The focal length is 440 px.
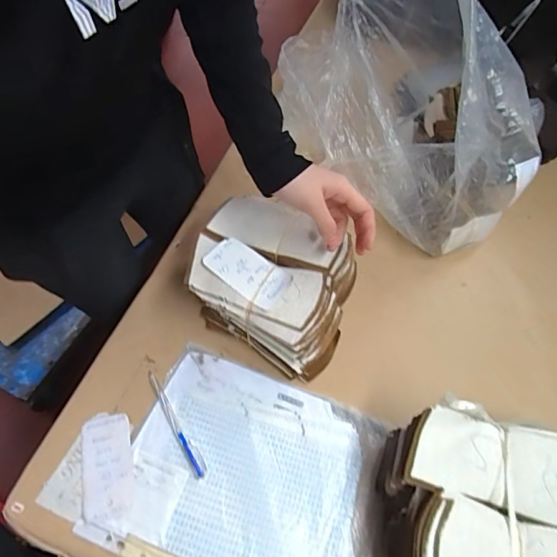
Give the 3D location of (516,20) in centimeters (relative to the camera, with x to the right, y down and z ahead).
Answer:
(40.7, -44.1, 75.3)

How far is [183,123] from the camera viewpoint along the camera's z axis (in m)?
0.62

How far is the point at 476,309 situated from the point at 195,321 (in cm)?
37.3

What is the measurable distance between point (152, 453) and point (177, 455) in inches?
1.07

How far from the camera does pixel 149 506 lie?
447 mm

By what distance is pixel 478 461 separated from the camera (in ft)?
1.29

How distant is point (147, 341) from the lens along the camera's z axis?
1.797 feet

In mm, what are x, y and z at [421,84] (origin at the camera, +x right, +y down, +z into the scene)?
(212, -288, 652)

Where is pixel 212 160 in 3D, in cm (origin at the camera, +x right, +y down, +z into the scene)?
(-10.7, -19.3, 71.8)

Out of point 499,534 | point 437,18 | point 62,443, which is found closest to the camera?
point 499,534

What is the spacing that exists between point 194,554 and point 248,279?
0.28m

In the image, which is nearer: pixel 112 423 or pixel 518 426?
pixel 518 426

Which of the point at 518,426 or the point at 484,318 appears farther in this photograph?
the point at 484,318

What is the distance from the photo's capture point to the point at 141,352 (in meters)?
0.54

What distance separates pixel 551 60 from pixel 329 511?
0.89m

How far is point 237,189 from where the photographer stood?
69.8 centimetres

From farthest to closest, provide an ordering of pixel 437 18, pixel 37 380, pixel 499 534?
pixel 37 380 > pixel 437 18 > pixel 499 534

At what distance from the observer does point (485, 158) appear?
0.55m

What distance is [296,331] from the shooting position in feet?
1.52

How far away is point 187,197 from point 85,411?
0.37 m

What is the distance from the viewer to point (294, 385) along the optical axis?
0.53 metres

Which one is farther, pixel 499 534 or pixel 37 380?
pixel 37 380

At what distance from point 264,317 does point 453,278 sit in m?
0.29
